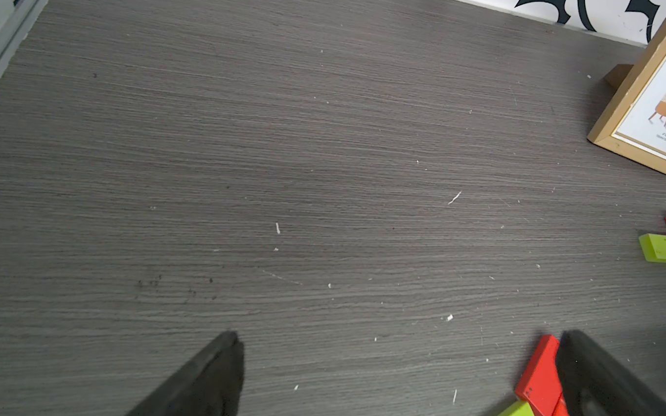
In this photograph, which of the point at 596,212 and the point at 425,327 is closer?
the point at 425,327

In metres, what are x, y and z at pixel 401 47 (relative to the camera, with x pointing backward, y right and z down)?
(-0.427, 0.096, -0.211)

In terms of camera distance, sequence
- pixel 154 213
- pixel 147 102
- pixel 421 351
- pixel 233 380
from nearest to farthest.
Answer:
pixel 233 380
pixel 421 351
pixel 154 213
pixel 147 102

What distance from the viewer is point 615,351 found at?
0.304 metres

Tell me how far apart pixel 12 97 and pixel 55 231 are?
133 millimetres

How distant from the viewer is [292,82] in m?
0.382

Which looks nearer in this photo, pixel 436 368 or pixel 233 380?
pixel 233 380

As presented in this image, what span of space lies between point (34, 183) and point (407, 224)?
31.6cm

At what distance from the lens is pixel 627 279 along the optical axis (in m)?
0.333

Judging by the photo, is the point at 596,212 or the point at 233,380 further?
the point at 596,212

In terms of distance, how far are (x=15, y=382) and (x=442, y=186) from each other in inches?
13.98

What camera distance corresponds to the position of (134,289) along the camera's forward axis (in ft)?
0.958

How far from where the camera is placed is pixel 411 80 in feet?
1.332

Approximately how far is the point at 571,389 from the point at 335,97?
34.6 cm

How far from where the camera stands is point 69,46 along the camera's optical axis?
366 mm

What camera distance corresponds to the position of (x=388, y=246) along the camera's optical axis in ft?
1.057

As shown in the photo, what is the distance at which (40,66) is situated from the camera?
13.94 inches

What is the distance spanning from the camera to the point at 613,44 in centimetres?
50.3

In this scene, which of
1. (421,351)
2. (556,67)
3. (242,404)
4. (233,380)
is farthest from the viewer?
(556,67)

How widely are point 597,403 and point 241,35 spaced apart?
43.8 centimetres

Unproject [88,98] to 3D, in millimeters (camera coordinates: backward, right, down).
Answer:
(-347, -223, -100)

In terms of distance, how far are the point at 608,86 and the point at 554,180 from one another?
25.4 centimetres

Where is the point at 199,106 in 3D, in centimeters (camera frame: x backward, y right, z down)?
(-35.7, -13.1, -9.9)
